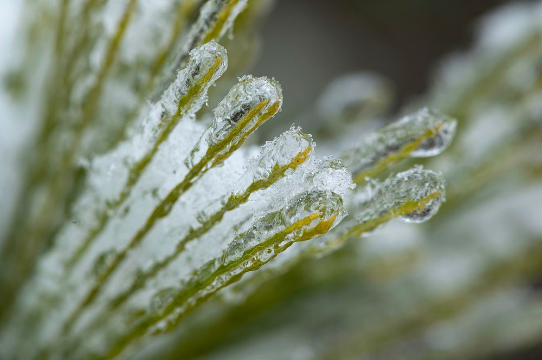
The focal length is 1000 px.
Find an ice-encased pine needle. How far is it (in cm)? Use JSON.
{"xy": [401, 142], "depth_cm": 11.5}
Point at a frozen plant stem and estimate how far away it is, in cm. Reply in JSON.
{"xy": [217, 146], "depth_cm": 10.5}
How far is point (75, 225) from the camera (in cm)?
13.0
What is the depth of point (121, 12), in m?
0.131
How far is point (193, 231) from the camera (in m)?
0.115
